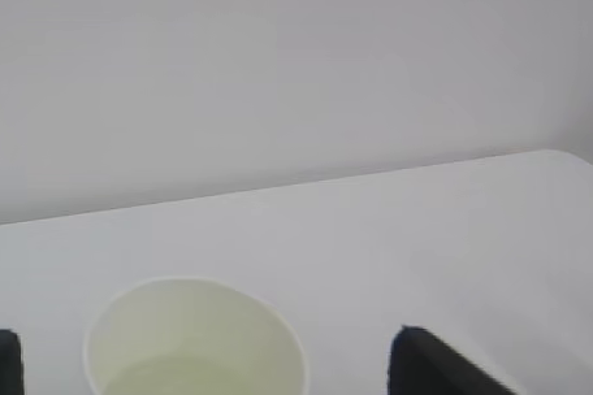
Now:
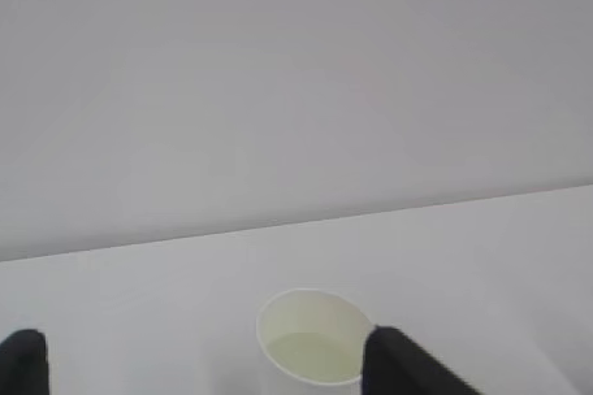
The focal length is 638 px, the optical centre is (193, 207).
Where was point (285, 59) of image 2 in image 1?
out of view
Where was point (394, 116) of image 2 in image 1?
[280, 55]
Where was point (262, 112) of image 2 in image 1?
[100, 35]
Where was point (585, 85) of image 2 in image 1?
[497, 27]
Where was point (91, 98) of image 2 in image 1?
out of view
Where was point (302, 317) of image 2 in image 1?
[168, 328]
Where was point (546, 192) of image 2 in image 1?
[450, 165]
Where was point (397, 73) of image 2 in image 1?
out of view
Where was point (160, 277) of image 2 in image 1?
out of view
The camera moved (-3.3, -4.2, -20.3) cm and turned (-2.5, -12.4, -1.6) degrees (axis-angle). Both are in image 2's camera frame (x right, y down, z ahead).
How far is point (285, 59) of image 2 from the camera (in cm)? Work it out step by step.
Same point in image 1: out of view, so can't triangulate
Depth ≈ 60.2 cm
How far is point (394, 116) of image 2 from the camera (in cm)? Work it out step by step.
Same point in image 1: (280, 55)
Lens distortion: small
Without the rotation = (280, 55) rotated by (2.5, 12.4, 1.6) degrees = (434, 20)
Parallax in y = 20 - 116 = -96 px
Pixels from centre = 20 - 207 = -187 px
Depth = (focal length · move down - pixels from centre · move ahead) / parallax = (638 · (-4.2) - (-187) · (-20.3)) / (-96) = (-2679.6 - 3796.1) / (-96) = -6475.7 / (-96) = 67.5 cm
